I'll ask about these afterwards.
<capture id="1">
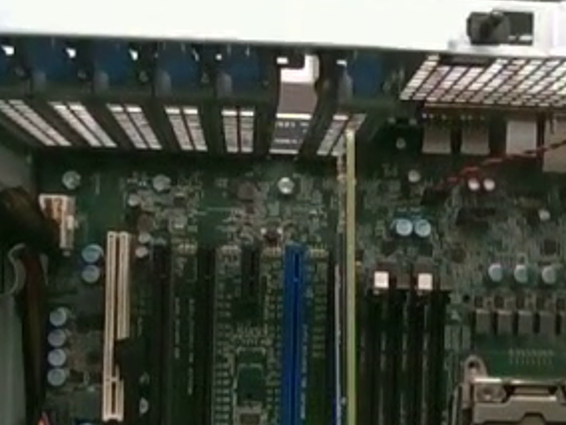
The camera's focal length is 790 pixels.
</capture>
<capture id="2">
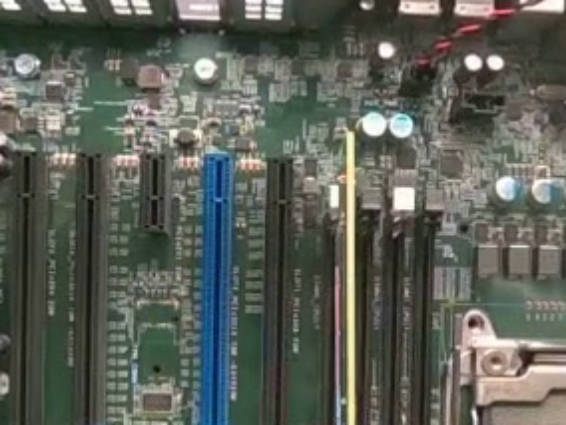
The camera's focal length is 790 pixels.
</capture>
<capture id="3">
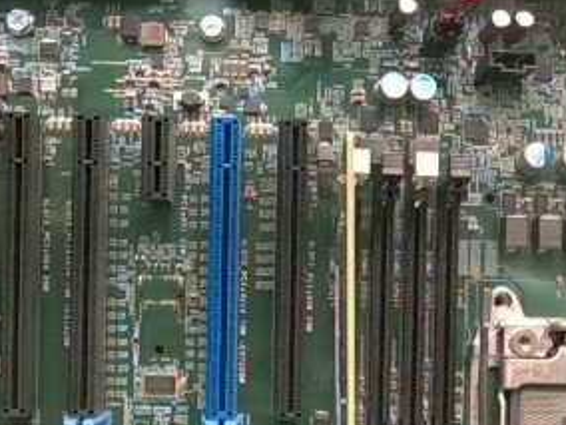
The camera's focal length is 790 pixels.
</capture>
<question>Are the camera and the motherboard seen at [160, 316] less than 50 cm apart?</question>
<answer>yes</answer>
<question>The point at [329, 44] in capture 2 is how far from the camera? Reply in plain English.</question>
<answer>Estimated at 27.4 cm.</answer>
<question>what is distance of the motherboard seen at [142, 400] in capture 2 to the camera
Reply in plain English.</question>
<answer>25.6 cm or so.</answer>
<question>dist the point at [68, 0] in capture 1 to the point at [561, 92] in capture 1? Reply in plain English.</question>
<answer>Close to 20.0 cm.</answer>
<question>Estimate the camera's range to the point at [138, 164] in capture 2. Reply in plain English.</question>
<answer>The depth is 26.6 cm.</answer>
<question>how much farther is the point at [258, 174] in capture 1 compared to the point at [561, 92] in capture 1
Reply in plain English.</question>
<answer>Around 5.3 cm deeper.</answer>
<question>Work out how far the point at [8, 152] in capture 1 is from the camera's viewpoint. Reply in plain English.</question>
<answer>Somewhere near 33.7 cm.</answer>
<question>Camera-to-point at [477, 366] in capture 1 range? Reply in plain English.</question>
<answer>The camera is 37.2 cm from the point at [477, 366] in capture 1.</answer>
